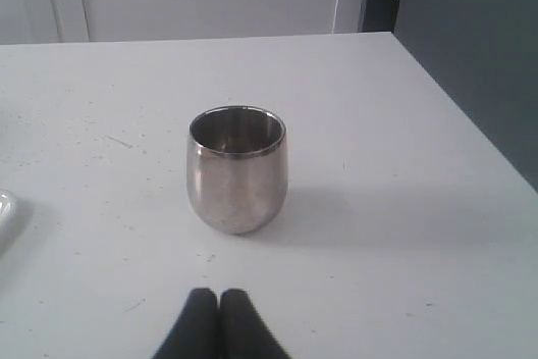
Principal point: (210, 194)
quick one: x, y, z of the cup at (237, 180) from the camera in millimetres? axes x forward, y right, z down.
(326, 17, -11)
